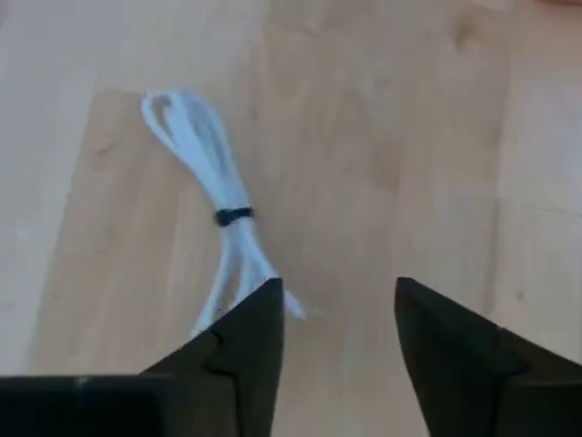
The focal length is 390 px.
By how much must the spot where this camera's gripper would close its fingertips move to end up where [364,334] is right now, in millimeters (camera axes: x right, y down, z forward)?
(19, 30, 60)

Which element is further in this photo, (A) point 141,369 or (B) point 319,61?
(B) point 319,61

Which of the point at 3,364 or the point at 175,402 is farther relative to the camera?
the point at 3,364

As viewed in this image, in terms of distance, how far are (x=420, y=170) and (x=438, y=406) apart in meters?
0.12

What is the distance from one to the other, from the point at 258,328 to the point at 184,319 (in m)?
0.10

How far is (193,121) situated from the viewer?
17.8 cm

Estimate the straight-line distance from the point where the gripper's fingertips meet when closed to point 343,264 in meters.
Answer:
0.07

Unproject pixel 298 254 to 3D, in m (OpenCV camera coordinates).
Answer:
(0.004, 0.016, 0.173)

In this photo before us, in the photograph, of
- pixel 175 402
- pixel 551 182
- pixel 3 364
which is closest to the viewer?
pixel 175 402

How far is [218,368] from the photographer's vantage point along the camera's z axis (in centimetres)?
6.0

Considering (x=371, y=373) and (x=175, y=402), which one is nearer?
(x=175, y=402)

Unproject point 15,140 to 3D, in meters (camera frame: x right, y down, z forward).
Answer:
(-0.121, -0.034, 0.174)

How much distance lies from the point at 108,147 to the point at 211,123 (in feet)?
0.15

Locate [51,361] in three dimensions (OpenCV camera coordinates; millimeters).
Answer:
(-98, 58, 161)

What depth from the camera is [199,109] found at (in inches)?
7.07

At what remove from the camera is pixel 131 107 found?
179 mm

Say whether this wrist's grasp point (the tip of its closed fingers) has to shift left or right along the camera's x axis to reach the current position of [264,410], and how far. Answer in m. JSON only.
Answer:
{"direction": "left", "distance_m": 0.018}

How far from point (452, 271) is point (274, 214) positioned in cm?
8.4

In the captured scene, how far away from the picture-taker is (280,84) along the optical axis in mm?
184

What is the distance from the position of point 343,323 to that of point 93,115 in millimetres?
144

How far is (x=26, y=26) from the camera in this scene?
0.598 ft

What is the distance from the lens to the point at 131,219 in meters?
0.17

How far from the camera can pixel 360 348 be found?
0.17 m

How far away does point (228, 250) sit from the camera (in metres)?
0.17

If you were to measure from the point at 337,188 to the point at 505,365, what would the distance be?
4.90 inches

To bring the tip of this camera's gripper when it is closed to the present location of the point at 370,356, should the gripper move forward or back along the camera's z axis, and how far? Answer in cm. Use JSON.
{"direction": "forward", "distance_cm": 5.8}

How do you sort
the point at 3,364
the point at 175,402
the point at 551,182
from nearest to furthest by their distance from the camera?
the point at 175,402, the point at 3,364, the point at 551,182
